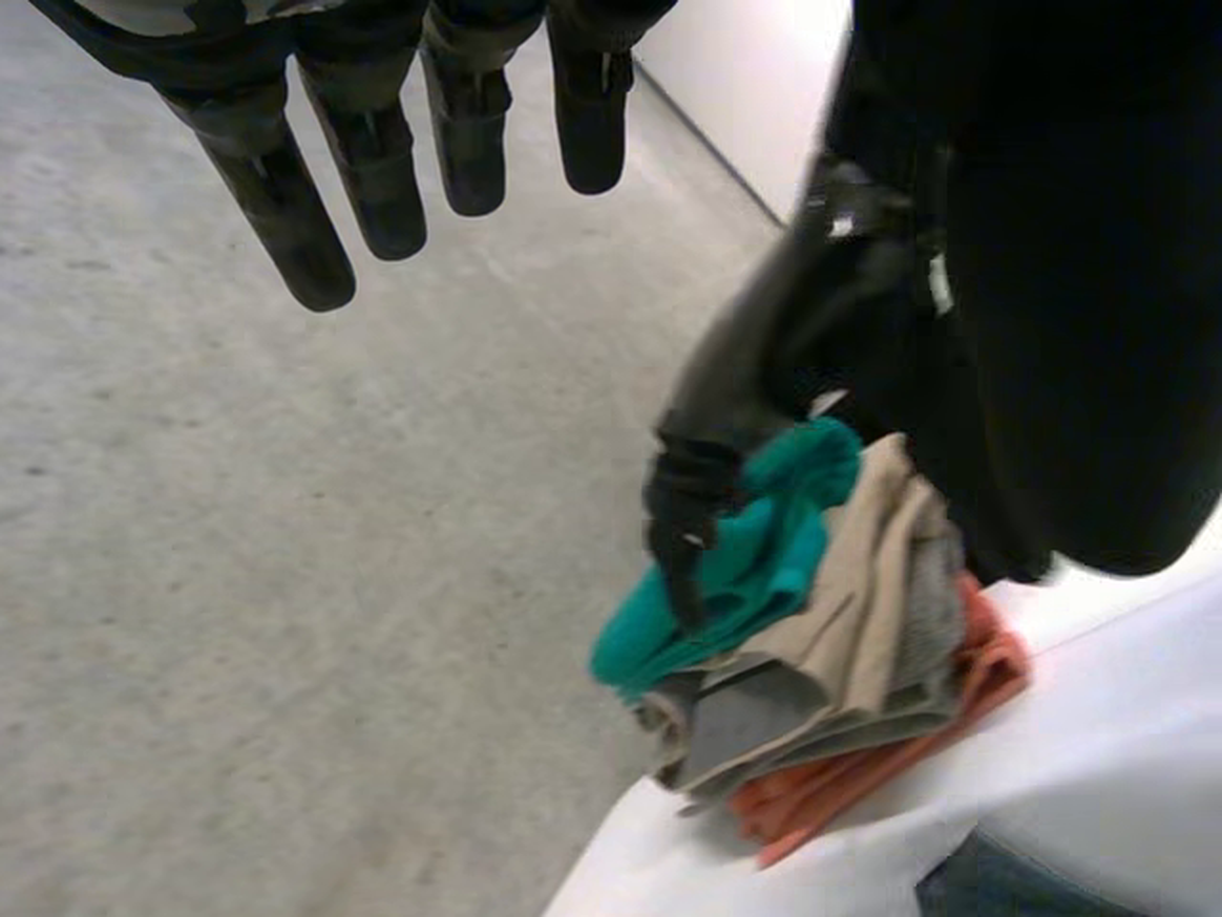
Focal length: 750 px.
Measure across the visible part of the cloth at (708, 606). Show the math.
Physical size ~ 23.8 cm
Opposite edges: (625, 696), (859, 444)
Size in pixels = sqrt((859 - 625)**2 + (696 - 444)**2) = 344 px
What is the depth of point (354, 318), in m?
1.010
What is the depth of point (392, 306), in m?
1.071
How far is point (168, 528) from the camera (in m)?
0.689
